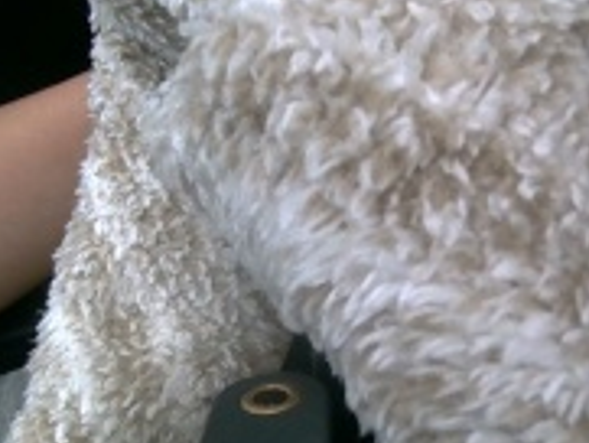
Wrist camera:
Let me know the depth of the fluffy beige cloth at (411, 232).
7.1 centimetres.
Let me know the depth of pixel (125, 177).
12.3 centimetres.
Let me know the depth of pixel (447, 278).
6.9 centimetres.
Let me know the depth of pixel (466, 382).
6.5 centimetres.
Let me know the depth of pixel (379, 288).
7.1 centimetres.
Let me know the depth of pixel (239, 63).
8.0 centimetres.
